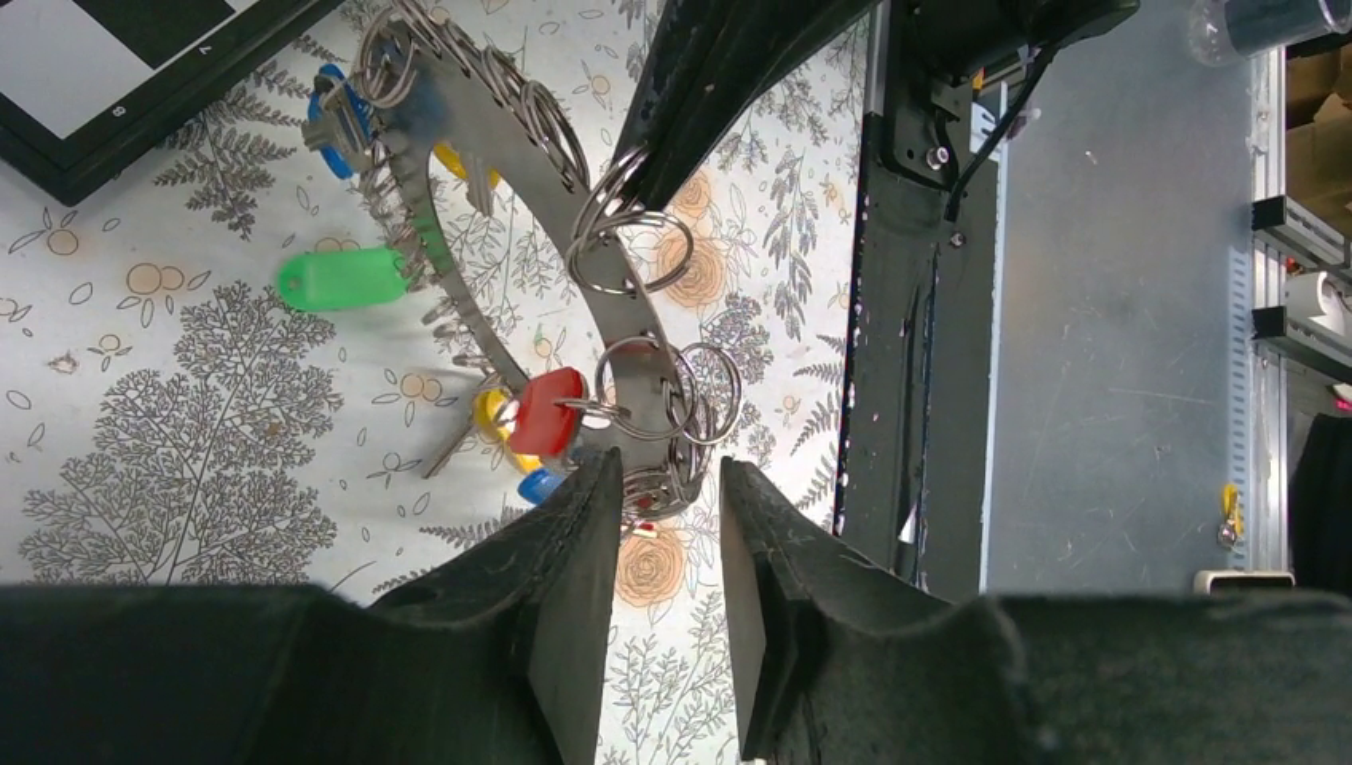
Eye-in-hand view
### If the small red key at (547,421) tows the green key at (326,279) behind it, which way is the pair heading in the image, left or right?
Right.

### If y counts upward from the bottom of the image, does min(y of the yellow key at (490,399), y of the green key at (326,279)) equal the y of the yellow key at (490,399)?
Yes.

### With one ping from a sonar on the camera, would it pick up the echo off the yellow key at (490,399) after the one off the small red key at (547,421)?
Yes.

